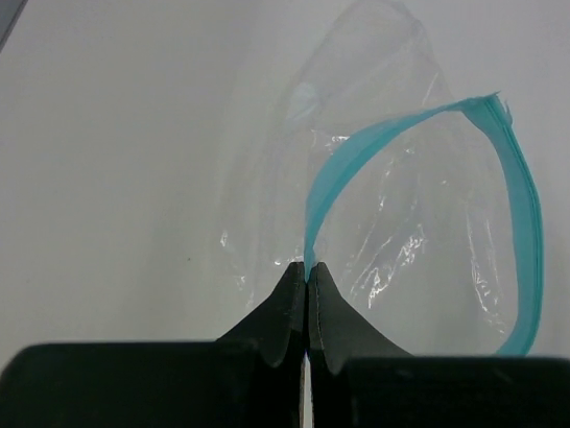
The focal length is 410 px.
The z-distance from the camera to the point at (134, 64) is 0.421 meters.
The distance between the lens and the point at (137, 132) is 0.388 meters.
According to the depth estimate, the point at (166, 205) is 0.355 meters from the camera.
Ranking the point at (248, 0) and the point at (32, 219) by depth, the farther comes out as the point at (248, 0).
